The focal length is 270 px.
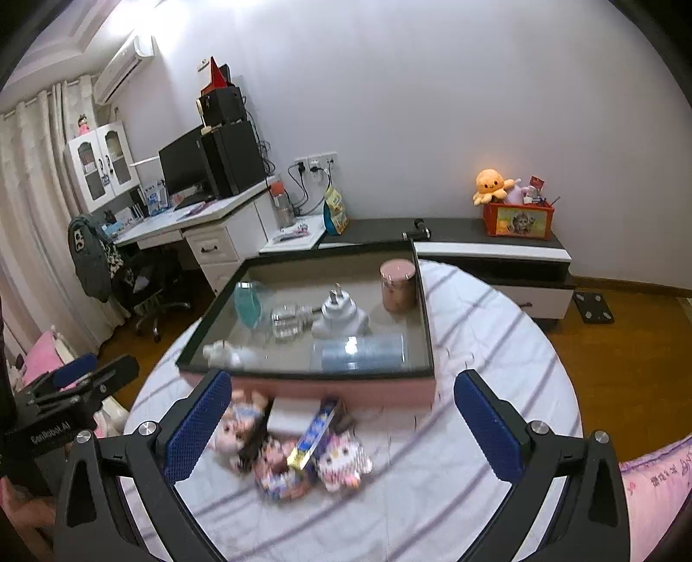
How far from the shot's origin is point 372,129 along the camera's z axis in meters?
1.104

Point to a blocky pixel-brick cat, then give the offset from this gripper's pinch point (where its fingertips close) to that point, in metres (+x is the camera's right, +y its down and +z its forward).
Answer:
(343,465), offset (0.001, 0.095, 0.051)

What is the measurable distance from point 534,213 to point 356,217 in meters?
0.933

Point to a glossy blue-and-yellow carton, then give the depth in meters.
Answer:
(313,437), 0.193 meters

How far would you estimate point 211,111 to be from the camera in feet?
3.116

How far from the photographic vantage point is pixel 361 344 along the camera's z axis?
0.230 meters

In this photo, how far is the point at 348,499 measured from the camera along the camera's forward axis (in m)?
0.173

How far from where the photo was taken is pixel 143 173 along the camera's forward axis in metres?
1.661

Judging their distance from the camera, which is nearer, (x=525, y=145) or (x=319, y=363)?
(x=319, y=363)

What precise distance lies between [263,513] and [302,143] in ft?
4.849

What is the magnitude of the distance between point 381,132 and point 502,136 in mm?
592

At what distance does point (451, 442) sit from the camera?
0.636 ft

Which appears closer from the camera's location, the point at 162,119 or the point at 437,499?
the point at 437,499

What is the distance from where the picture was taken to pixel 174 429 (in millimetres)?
63

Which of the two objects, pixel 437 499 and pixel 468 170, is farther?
pixel 468 170

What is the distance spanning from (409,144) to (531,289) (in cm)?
87.2

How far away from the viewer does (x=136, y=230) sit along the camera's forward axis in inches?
58.30

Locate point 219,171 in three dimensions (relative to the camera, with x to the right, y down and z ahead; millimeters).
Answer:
(-595, -612, 1107)

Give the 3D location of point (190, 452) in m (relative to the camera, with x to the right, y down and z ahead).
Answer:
(-0.049, 0.051, 0.066)
